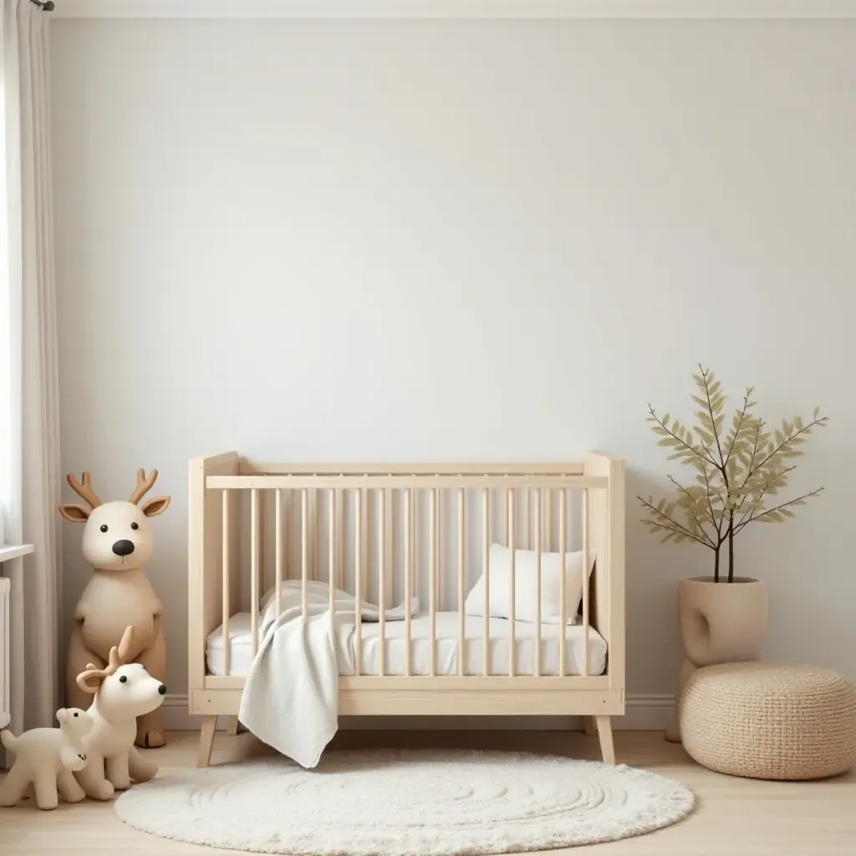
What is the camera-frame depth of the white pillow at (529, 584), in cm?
312.3
